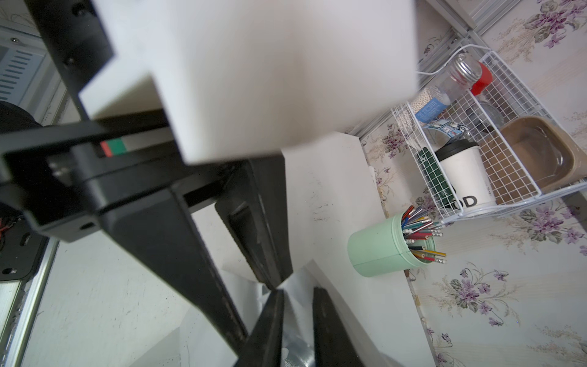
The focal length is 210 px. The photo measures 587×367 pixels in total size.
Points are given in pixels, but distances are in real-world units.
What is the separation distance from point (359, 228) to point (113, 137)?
22.47 inches

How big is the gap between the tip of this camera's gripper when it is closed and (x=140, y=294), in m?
0.319

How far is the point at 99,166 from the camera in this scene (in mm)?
64

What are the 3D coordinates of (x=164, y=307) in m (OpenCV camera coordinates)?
(-0.193, 0.173, 0.304)

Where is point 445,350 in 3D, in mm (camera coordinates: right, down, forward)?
(379, 395, 518)

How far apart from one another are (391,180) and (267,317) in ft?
2.285

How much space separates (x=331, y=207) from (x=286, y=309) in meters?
0.469

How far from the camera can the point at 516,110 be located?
41.0 centimetres

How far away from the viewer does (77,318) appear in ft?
0.852

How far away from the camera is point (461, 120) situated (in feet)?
1.403

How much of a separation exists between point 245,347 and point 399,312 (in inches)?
22.88

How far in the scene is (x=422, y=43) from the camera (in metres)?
0.541

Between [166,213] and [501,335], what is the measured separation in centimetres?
68.1

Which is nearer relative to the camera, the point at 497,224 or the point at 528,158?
the point at 528,158

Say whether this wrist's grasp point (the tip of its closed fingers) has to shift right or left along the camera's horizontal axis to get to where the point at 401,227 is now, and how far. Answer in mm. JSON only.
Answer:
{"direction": "right", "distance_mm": 225}

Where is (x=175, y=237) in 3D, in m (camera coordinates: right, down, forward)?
(-0.041, 0.017, 0.070)

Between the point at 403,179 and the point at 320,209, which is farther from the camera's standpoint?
the point at 403,179

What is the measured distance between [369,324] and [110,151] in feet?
1.770

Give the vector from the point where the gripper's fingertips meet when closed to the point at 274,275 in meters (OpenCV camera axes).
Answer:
(-0.011, -0.007, 0.008)

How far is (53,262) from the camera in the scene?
27.1 centimetres

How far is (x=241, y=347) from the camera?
0.283 feet

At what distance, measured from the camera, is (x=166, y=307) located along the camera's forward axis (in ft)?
0.999

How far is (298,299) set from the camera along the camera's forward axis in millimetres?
94

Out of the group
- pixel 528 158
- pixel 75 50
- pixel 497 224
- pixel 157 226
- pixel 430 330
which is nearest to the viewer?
pixel 157 226

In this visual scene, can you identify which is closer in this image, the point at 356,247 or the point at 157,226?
the point at 157,226

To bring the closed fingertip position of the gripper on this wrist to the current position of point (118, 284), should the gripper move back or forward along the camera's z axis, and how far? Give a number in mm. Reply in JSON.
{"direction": "forward", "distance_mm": 196}

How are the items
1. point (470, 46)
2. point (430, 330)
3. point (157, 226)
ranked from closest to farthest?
point (157, 226)
point (470, 46)
point (430, 330)
